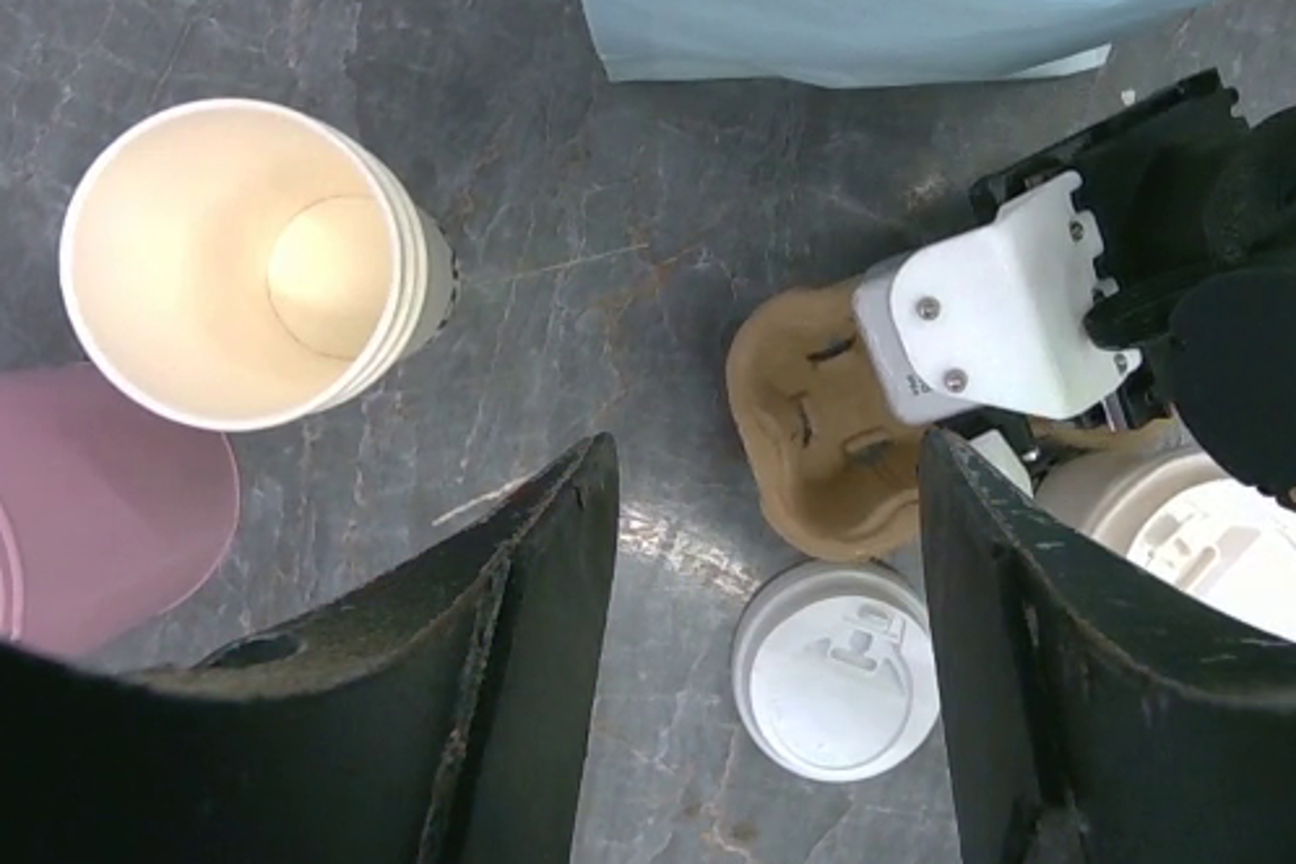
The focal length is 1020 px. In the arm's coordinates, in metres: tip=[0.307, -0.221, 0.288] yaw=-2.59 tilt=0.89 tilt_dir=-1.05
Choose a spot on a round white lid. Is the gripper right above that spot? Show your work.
Round white lid: pixel (1221, 542)
Spot straight below the gripper: (747, 382)
Gap right in the picture ≈ 0.151 m
Gap up in the picture ≈ -0.049 m
Picture right, in the arm's axes = (cos(yaw), sin(yaw)) = (cos(-2.59), sin(-2.59)) = (-0.852, -0.524)
Picture up, in the arm's axes = (-sin(yaw), cos(yaw)) = (0.524, -0.852)
Move = gap right × picture right + gap up × picture up = 0.151 × (-0.852, -0.524) + (-0.049) × (0.524, -0.852) = (-0.154, -0.037) m
Goal = tip + move = (0.307, -0.221) + (-0.154, -0.037) = (0.153, -0.258) m
Length of the move = √((-0.154)² + (-0.037)²) = 0.158 m
Lined up (within 0.02 m)? 0.158 ≥ 0.02, so no
